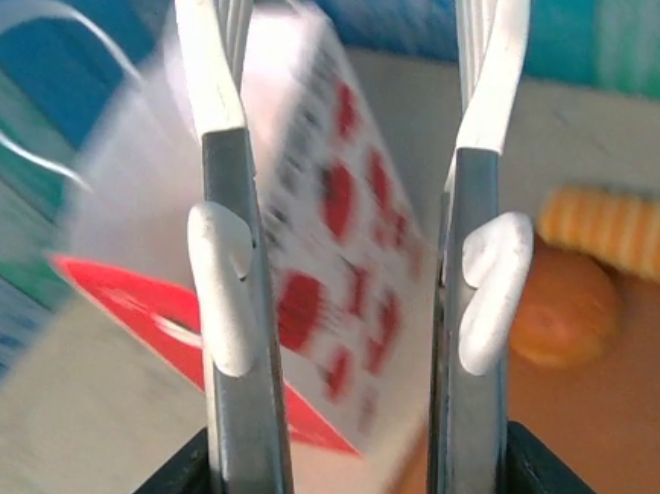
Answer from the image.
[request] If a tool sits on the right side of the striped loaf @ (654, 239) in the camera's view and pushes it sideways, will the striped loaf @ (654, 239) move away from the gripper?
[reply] No
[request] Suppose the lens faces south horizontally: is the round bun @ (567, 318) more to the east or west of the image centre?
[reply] West
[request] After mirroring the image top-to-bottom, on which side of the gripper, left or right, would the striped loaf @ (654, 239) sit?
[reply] Right
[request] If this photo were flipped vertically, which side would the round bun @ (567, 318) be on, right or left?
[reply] Right
